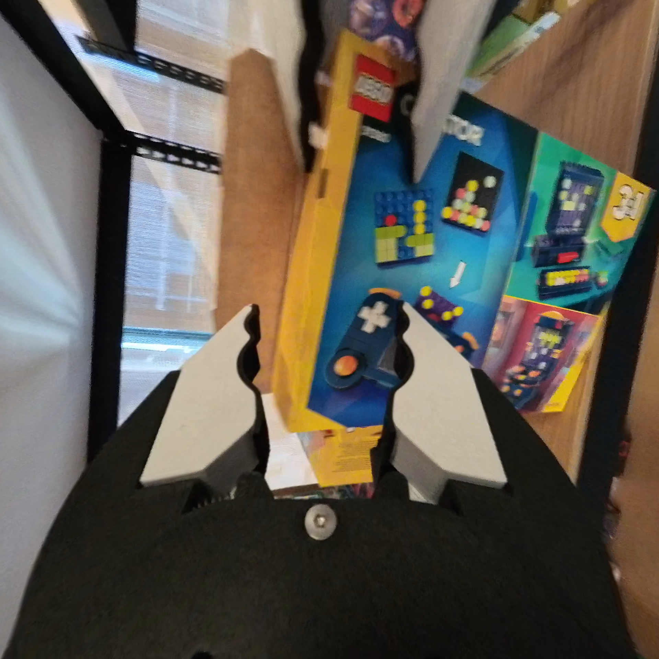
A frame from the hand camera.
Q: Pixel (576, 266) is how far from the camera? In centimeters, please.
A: 19.8cm or so.
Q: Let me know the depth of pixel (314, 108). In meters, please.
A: Estimated at 0.130m.
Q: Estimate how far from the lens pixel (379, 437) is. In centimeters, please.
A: 33.2cm from the camera.
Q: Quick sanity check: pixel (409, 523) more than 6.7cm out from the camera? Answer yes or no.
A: No
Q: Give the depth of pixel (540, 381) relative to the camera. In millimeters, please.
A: About 226mm from the camera.
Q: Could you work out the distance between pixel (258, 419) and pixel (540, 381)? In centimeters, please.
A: Approximately 24.5cm.
